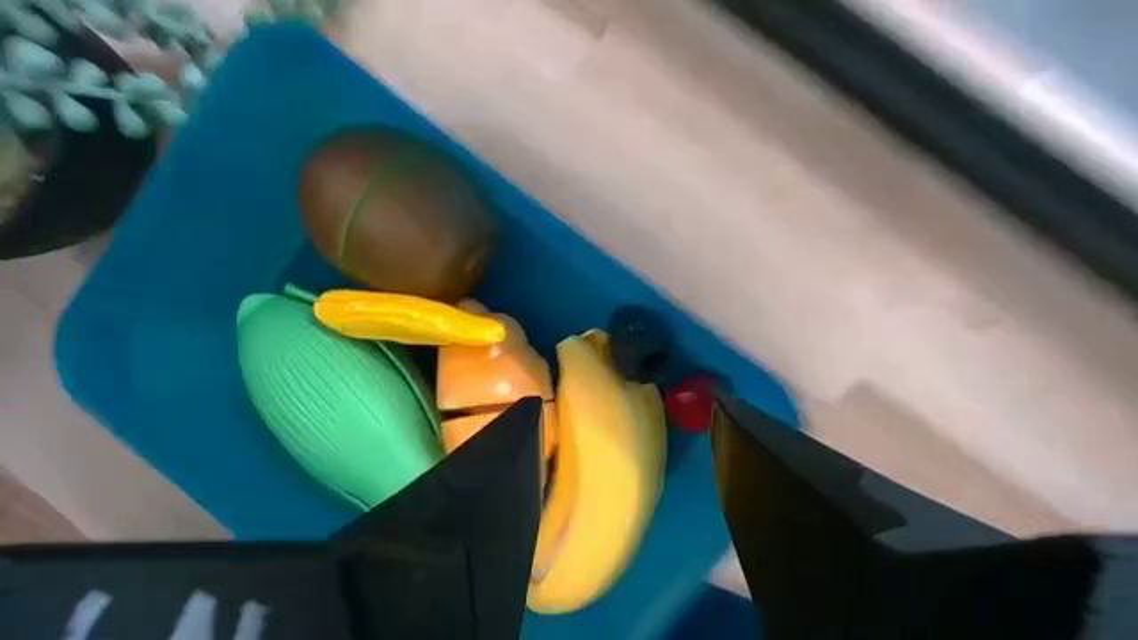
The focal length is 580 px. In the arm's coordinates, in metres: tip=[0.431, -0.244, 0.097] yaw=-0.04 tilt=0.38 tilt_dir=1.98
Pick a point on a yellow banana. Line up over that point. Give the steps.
Yellow banana: pixel (607, 472)
Spot straight below the gripper: (654, 377)
Offset right in the image ≈ -0.015 m
Offset up in the image ≈ -0.031 m
Image right, in the arm's axes = (cos(yaw), sin(yaw)) = (cos(-0.04), sin(-0.04)) = (0.999, -0.040)
Image up, in the arm's axes = (-sin(yaw), cos(yaw)) = (0.040, 0.999)
Move = offset right · image right + offset up · image up = -0.015 · (0.999, -0.040) + (-0.031) · (0.040, 0.999) = (-0.016, -0.030) m
New position = tip + move = (0.431, -0.244) + (-0.016, -0.030) = (0.415, -0.274) m
Distance to move = √((-0.016)² + (-0.030)²) = 0.034 m
Lined up already (within 0.02 m)? 0.034 ≥ 0.02, so no
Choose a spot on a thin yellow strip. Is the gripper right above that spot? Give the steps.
Thin yellow strip: pixel (408, 319)
Spot straight below the gripper: (654, 377)
Offset right in the image ≈ -0.075 m
Offset up in the image ≈ 0.018 m
Image right, in the arm's axes = (cos(yaw), sin(yaw)) = (cos(-0.04), sin(-0.04)) = (0.999, -0.040)
Image up, in the arm's axes = (-sin(yaw), cos(yaw)) = (0.040, 0.999)
Move = offset right · image right + offset up · image up = -0.075 · (0.999, -0.040) + 0.018 · (0.040, 0.999) = (-0.074, 0.021) m
New position = tip + move = (0.431, -0.244) + (-0.074, 0.021) = (0.357, -0.223) m
Distance to move = √((-0.074)² + 0.021²) = 0.077 m
Lined up (within 0.02 m)? 0.077 ≥ 0.02, so no
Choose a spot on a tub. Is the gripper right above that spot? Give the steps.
Tub: pixel (160, 304)
Spot straight below the gripper: (654, 377)
Offset right in the image ≈ -0.158 m
Offset up in the image ≈ 0.022 m
Image right, in the arm's axes = (cos(yaw), sin(yaw)) = (cos(-0.04), sin(-0.04)) = (0.999, -0.040)
Image up, in the arm's axes = (-sin(yaw), cos(yaw)) = (0.040, 0.999)
Move = offset right · image right + offset up · image up = -0.158 · (0.999, -0.040) + 0.022 · (0.040, 0.999) = (-0.157, 0.028) m
New position = tip + move = (0.431, -0.244) + (-0.157, 0.028) = (0.274, -0.216) m
Distance to move = √((-0.157)² + 0.028²) = 0.159 m
Lined up (within 0.02 m)? 0.159 ≥ 0.02, so no
